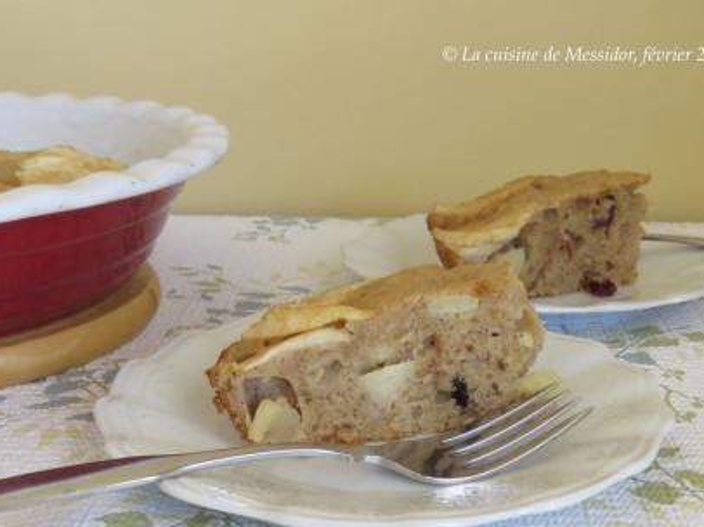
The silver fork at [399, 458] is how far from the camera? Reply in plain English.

The silver fork at [399, 458] sits 18 in from the camera.

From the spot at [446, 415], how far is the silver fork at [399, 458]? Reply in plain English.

In the real scene, the spot at [446, 415] and the silver fork at [399, 458] are separated by 2 in, point to point.

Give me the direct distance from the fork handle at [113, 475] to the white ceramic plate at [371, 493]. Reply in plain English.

The actual distance between the fork handle at [113, 475] and the white ceramic plate at [371, 493] is close to 3 in.

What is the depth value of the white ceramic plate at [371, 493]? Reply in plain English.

The distance between the lens and the white ceramic plate at [371, 493] is 18 in.

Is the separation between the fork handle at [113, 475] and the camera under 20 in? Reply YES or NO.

YES.

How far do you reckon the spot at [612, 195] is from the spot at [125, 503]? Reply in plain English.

The distance separating the spot at [612, 195] and the spot at [125, 503] is roughly 11 in.

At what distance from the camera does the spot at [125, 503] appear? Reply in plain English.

Measured from the camera, the spot at [125, 503] is 18 in away.

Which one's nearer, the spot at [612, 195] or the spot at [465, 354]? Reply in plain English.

Of the spot at [612, 195] and the spot at [465, 354], the shallower in depth is the spot at [465, 354].

